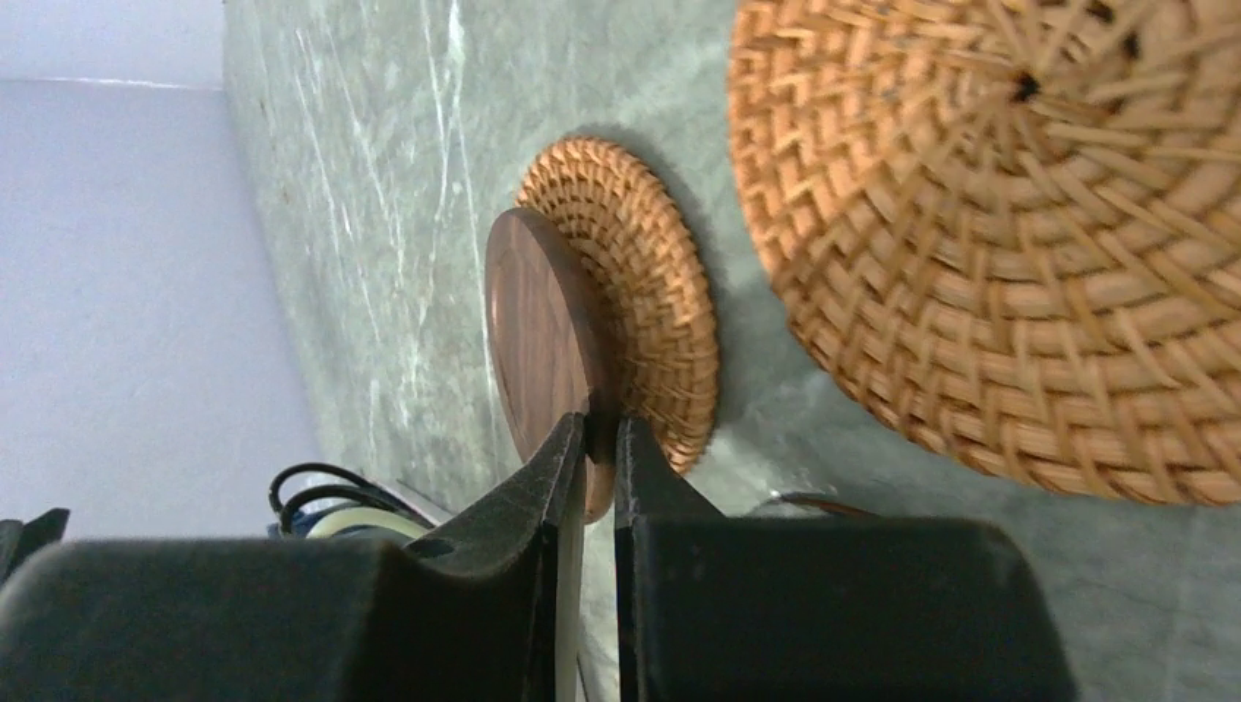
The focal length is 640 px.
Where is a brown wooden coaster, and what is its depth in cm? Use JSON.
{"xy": [553, 354], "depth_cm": 16.7}
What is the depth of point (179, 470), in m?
0.782
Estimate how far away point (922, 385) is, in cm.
9.7
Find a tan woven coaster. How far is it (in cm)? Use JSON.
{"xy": [591, 189], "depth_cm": 15.9}
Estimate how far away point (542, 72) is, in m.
0.177
